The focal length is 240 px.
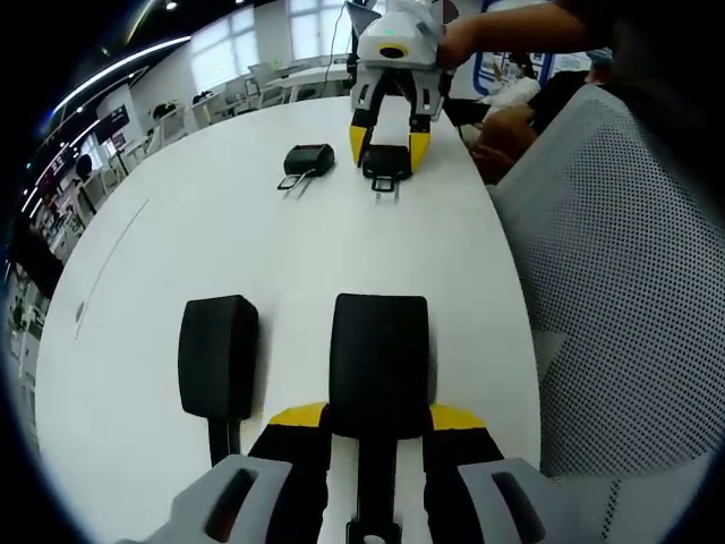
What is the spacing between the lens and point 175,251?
7.72 inches

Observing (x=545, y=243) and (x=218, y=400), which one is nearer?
(x=218, y=400)

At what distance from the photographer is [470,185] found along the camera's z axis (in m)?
0.241

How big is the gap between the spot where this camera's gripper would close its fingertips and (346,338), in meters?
0.037

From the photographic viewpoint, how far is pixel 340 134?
1.036 ft

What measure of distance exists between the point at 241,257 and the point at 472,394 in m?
0.208

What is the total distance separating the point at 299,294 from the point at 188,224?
187 mm

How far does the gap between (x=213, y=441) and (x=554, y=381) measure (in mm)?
240

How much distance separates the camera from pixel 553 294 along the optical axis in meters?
0.155

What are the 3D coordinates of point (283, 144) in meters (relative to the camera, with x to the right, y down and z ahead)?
(-0.135, -0.220, 0.305)

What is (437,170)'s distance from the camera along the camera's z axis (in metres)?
0.255

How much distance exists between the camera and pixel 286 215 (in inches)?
8.38

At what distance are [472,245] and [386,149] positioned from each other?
145mm

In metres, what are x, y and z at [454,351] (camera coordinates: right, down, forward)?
(0.054, 0.042, 0.146)

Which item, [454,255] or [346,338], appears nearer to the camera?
[346,338]

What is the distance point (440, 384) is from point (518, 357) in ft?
0.204

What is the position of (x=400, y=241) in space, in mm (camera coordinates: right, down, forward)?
(24, -37, 194)

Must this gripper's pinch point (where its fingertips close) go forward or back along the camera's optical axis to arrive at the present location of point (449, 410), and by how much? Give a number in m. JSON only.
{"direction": "back", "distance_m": 0.025}

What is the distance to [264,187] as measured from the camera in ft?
0.793

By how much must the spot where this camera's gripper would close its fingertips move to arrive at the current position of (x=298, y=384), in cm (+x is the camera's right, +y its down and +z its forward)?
(-4.9, 0.2, 2.0)

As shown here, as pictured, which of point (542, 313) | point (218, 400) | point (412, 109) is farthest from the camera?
point (412, 109)

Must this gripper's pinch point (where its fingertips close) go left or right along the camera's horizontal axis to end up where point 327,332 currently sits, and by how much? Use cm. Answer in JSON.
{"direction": "left", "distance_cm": 3.2}

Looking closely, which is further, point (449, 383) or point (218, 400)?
point (449, 383)

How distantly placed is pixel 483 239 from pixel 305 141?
29.1cm

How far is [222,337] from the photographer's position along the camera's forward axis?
0.120 meters

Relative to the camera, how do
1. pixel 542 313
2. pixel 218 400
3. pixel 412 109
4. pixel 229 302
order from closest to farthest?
pixel 218 400 < pixel 229 302 < pixel 542 313 < pixel 412 109

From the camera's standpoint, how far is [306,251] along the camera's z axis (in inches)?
7.46
